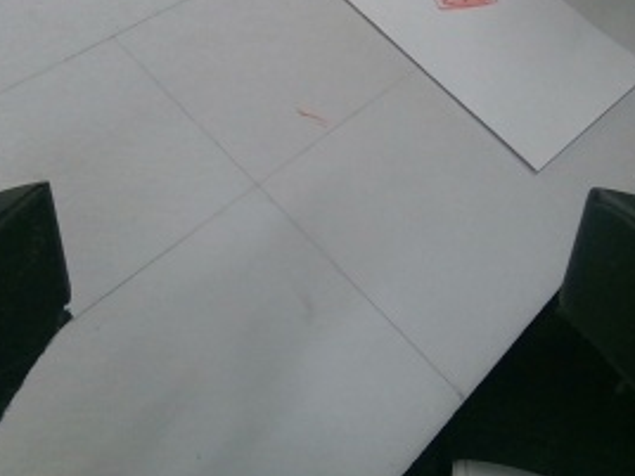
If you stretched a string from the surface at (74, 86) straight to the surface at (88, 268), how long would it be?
79 millimetres
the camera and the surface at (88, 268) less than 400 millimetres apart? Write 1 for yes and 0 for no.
1
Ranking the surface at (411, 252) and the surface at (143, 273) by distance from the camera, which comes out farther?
the surface at (411, 252)
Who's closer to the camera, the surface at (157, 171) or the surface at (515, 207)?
the surface at (157, 171)
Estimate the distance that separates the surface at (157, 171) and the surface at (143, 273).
41 millimetres
